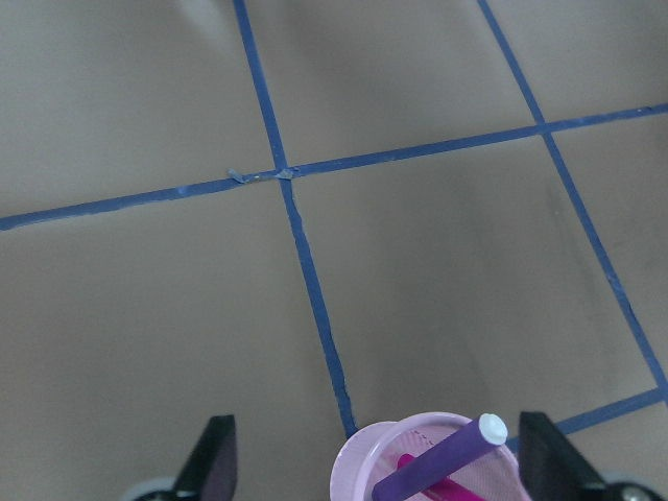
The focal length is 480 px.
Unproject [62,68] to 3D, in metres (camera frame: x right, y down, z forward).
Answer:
(-0.219, -0.147, 0.386)

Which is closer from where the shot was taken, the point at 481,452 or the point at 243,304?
the point at 481,452

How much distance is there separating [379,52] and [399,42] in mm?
24

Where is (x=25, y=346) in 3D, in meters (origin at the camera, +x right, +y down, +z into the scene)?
(-0.203, 0.061, 0.315)

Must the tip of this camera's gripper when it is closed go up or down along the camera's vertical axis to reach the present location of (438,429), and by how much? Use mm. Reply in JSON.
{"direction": "down", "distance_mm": 34}

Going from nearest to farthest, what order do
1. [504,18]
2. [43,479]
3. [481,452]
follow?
[481,452] < [43,479] < [504,18]

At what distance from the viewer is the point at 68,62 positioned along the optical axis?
15.28 inches

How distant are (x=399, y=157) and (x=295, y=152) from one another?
0.284 feet

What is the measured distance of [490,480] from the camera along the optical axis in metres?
0.259

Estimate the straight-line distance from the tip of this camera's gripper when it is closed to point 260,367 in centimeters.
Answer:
18.5

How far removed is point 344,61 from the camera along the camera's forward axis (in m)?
0.430

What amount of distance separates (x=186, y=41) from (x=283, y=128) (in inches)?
4.56

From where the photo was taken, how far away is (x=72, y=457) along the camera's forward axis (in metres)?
0.298

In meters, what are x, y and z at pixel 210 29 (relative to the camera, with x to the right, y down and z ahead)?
(-0.110, -0.193, 0.419)

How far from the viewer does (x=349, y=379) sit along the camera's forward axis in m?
0.339

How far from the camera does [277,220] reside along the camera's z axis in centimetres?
37.0

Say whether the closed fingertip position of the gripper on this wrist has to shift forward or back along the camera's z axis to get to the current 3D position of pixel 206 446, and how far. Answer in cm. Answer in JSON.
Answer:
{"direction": "back", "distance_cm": 3.4}

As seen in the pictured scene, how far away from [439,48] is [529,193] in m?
0.161

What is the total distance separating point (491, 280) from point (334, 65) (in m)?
0.229

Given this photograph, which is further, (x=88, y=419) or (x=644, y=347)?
(x=644, y=347)

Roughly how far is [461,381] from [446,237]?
112mm

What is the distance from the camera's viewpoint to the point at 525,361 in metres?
0.362

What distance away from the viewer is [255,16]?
16.99 inches

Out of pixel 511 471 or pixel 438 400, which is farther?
pixel 438 400

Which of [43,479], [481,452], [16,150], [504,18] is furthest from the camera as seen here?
[504,18]

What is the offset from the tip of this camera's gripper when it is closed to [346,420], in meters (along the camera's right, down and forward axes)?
(-0.006, 0.057, 0.169)

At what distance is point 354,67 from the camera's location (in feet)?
1.408
